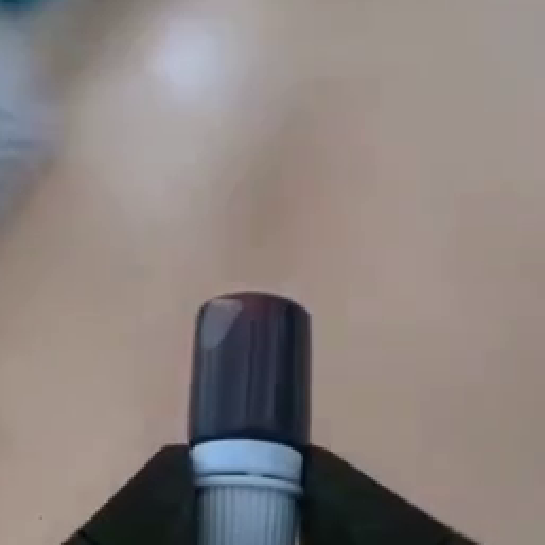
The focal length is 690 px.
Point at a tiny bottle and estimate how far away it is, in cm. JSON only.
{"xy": [247, 410], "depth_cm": 9.6}
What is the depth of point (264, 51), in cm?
27.0
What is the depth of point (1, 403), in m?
0.211
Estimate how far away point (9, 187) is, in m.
0.288
